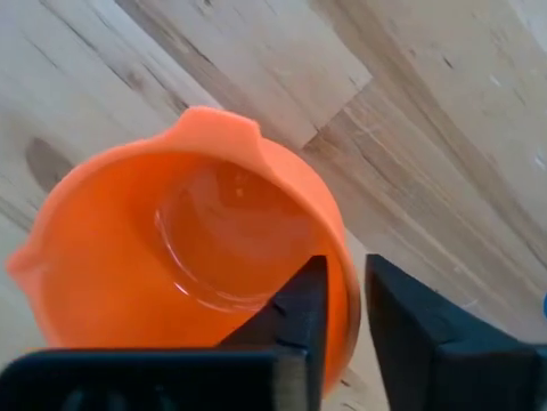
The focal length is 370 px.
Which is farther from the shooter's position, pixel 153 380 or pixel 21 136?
pixel 21 136

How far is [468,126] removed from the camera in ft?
0.397

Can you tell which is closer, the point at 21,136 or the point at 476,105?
the point at 476,105

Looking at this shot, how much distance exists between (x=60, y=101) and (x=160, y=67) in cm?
4.0

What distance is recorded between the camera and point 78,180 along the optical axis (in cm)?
9.7

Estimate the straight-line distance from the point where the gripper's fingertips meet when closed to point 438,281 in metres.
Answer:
0.056

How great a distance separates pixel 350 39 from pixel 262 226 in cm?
7.1

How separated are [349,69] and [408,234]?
6.4cm

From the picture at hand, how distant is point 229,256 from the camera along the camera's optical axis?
0.141m

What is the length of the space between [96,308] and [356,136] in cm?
9.9

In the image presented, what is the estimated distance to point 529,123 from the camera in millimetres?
117

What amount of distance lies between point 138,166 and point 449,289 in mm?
122

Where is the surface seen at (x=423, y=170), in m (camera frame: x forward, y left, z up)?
(0.128, -0.054, 0.013)

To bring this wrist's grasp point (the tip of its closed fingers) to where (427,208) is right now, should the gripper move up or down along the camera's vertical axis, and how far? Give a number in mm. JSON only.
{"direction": "up", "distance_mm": 18}

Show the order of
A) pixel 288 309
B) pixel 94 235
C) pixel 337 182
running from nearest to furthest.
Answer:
pixel 288 309, pixel 94 235, pixel 337 182

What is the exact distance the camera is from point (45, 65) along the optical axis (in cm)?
13.9

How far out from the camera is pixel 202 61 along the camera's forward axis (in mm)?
129

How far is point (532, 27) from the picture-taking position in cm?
10.8

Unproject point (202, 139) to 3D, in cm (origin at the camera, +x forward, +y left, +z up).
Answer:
(8.5, 1.6, 1.5)

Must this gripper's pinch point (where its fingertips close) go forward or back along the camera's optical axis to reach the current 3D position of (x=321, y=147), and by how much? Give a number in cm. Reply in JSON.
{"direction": "forward", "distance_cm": 2.5}

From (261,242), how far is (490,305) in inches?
3.79

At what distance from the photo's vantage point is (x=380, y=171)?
0.131m

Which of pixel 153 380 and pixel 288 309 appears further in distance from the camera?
pixel 288 309

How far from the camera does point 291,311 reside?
6.9cm

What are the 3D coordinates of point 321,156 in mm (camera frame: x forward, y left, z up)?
(133, -18, 18)

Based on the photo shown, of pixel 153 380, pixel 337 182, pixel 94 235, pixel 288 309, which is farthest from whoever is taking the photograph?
pixel 337 182

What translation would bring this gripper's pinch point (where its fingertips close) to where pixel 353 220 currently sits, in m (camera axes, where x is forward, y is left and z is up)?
(0.031, -0.008, 0.013)
